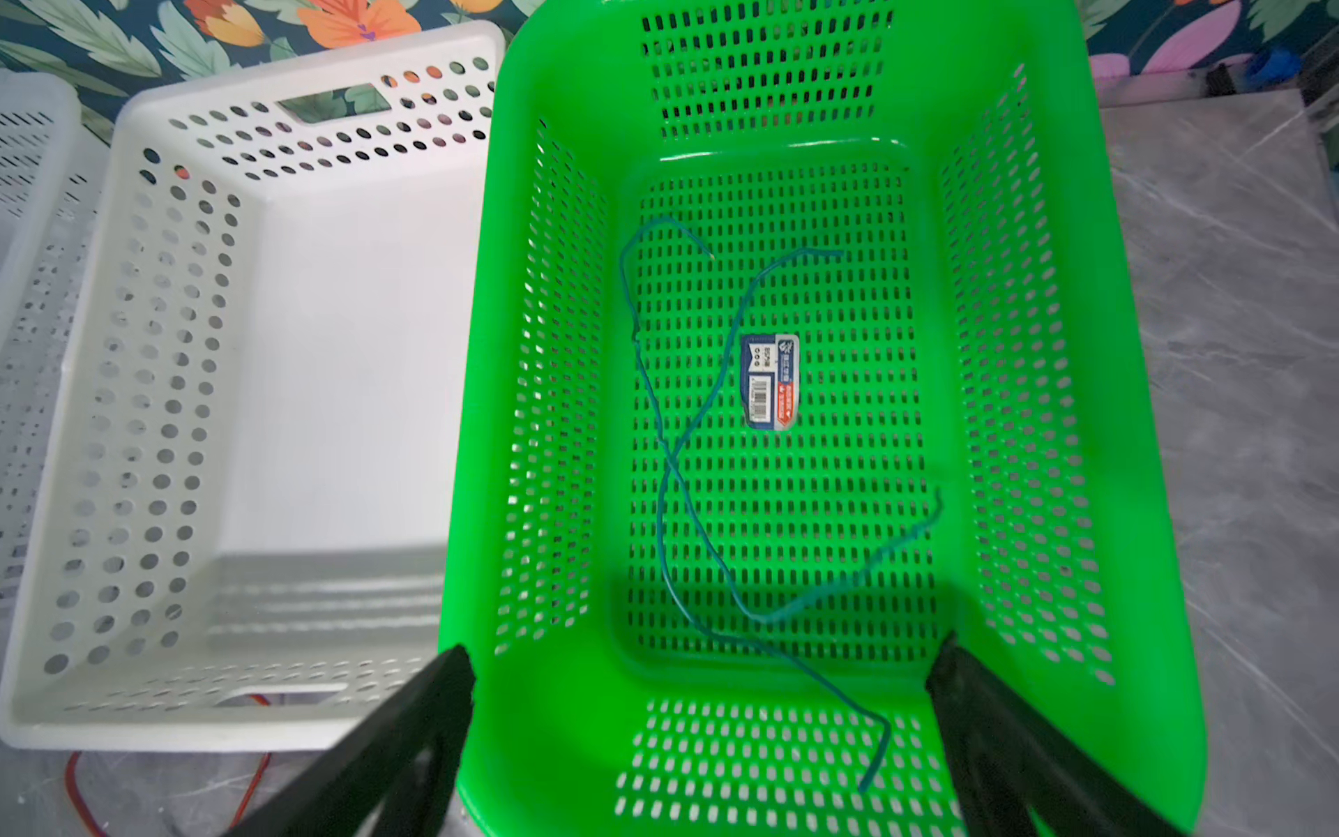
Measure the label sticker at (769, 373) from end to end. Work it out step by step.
Physical size ~ 5.4 cm
Endpoints: (769, 335), (769, 430)
Size in the image = 430 - 335 = 95 px
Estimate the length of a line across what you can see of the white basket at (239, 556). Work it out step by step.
Physical size ~ 34.6 cm
Endpoints: (209, 749), (285, 61)
Size in the image = sqrt((285 - 209)**2 + (749 - 61)**2) = 692 px
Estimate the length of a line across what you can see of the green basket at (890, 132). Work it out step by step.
Physical size ~ 26.2 cm
Endpoints: (464, 418), (1151, 418)
Size in the image = 1151 - 464 = 687 px
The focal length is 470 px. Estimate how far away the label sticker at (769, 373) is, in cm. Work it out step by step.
Distance = focal length * physical size / size in the image = 470 * 5.4 / 95 = 26.7 cm
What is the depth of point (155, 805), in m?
0.292
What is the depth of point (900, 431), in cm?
26.6
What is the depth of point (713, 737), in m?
0.218
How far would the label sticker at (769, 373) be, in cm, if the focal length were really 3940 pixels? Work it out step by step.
Distance = focal length * physical size / size in the image = 3940 * 5.4 / 95 = 224.0 cm
